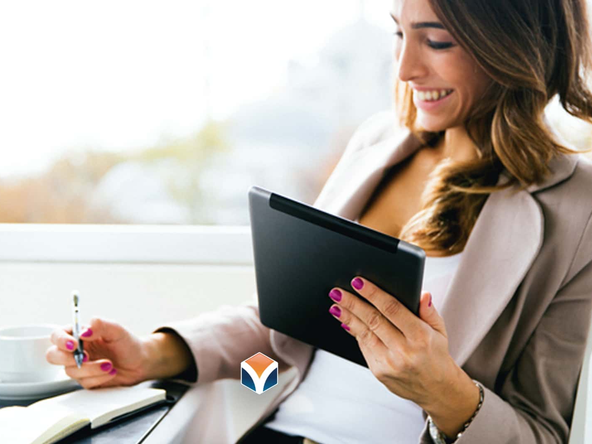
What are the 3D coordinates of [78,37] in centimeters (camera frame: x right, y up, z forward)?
(-56, 47, 186)

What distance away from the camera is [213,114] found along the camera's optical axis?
191cm

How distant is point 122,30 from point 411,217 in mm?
992

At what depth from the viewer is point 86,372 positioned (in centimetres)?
105

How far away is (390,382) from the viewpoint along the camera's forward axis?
0.92 meters

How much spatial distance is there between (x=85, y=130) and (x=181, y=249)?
457 millimetres

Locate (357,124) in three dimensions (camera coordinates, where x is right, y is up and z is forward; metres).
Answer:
(0.16, 0.25, 1.91)

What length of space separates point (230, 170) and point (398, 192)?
2.34 feet

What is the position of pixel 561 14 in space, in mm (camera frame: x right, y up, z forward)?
(391, 305, 1097)

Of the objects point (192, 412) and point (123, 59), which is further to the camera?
point (123, 59)

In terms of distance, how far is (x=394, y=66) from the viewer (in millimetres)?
1324

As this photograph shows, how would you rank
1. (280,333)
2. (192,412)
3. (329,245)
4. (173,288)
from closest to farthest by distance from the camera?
(329,245)
(192,412)
(280,333)
(173,288)

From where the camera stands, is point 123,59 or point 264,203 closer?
point 264,203

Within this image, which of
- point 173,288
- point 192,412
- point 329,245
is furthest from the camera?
point 173,288

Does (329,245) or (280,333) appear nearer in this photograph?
(329,245)

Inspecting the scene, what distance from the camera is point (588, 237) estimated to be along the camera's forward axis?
104cm

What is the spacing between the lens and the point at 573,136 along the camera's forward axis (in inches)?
60.7

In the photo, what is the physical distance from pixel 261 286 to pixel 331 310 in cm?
19

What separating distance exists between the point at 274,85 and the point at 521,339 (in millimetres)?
1037

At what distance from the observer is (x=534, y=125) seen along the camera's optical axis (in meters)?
1.13

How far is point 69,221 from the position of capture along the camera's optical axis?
1.93 meters

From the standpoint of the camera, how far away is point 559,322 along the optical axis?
3.44 ft

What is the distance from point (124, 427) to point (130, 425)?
0.03 ft
